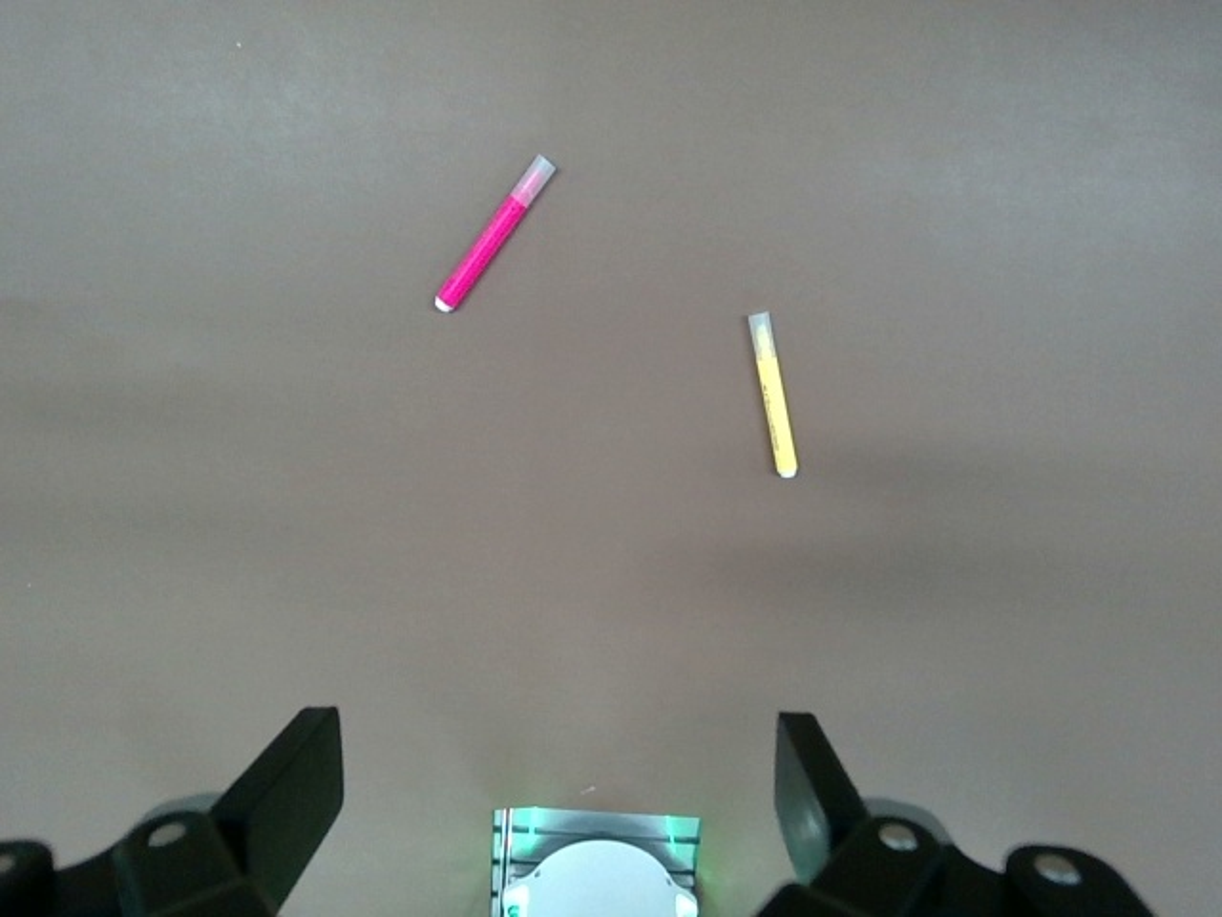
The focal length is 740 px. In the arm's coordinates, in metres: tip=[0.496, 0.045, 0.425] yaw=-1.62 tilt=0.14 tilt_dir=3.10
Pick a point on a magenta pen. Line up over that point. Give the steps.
Magenta pen: at (493, 234)
Spot straight below the gripper: (596, 398)
Error right in the picture: about -0.073 m
Error up in the picture: about 0.125 m
Picture right, in the arm's axes = (cos(yaw), sin(yaw)) = (cos(-1.62), sin(-1.62)) = (-0.049, -0.999)
Picture up, in the arm's axes = (-sin(yaw), cos(yaw)) = (0.999, -0.049)
Move = error right * picture right + error up * picture up = -0.073 * (-0.049, -0.999) + 0.125 * (0.999, -0.049) = (0.128, 0.067) m
Goal = tip + move = (0.496, 0.045) + (0.128, 0.067) = (0.624, 0.112) m
Length of the move = sqrt(0.128^2 + 0.067^2) = 0.144 m
Lined up already (within 0.02 m)? 0.144 >= 0.02, so no
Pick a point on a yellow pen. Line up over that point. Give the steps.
Yellow pen: at (772, 398)
Spot straight below the gripper: (596, 398)
Error right in the picture: about 0.137 m
Error up in the picture: about 0.001 m
Picture right, in the arm's axes = (cos(yaw), sin(yaw)) = (cos(-1.62), sin(-1.62)) = (-0.049, -0.999)
Picture up, in the arm's axes = (-sin(yaw), cos(yaw)) = (0.999, -0.049)
Move = error right * picture right + error up * picture up = 0.137 * (-0.049, -0.999) + 0.001 * (0.999, -0.049) = (-0.006, -0.137) m
Goal = tip + move = (0.496, 0.045) + (-0.006, -0.137) = (0.490, -0.092) m
Length of the move = sqrt((-0.006)^2 + (-0.137)^2) = 0.137 m
Lined up already (within 0.02 m)? 0.137 >= 0.02, so no
